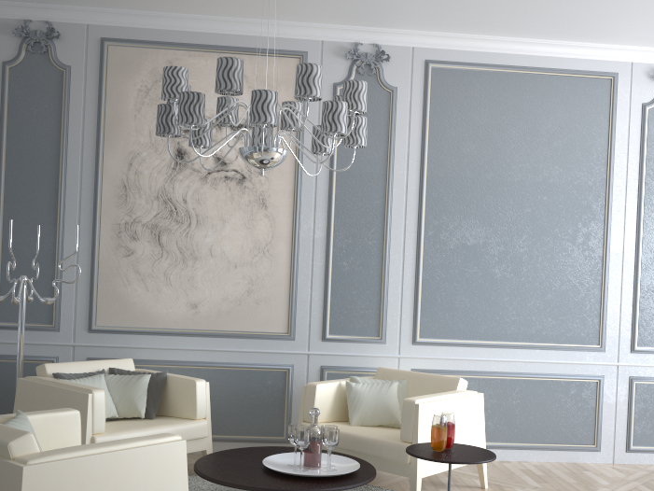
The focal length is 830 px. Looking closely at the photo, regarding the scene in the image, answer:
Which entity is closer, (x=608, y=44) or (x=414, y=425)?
(x=414, y=425)

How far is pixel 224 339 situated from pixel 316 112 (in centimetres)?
156

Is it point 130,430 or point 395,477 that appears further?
point 395,477

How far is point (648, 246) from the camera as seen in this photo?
18.0ft

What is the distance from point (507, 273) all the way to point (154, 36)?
2.72 metres

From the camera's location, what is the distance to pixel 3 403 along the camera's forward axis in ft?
16.8

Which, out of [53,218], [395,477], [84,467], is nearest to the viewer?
[84,467]

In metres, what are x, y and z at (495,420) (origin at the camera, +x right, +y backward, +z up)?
(1.11, -5.37, -1.15)

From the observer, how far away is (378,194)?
535 centimetres

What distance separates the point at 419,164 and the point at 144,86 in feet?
5.95

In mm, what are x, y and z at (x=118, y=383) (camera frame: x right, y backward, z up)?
(-1168, -4601, -770)

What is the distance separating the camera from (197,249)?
17.2 feet

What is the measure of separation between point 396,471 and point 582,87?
2.87 metres

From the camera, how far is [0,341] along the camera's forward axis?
5109 mm

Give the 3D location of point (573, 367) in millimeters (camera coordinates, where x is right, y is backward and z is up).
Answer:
(1625, -5428, -803)

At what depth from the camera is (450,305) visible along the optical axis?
5367mm

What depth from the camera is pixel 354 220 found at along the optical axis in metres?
5.33

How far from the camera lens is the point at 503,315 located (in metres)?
5.39

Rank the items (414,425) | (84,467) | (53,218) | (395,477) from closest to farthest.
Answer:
1. (84,467)
2. (414,425)
3. (395,477)
4. (53,218)

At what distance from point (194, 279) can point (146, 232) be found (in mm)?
421

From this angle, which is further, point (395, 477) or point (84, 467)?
point (395, 477)

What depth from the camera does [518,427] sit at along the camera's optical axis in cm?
539

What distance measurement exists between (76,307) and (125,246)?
49cm
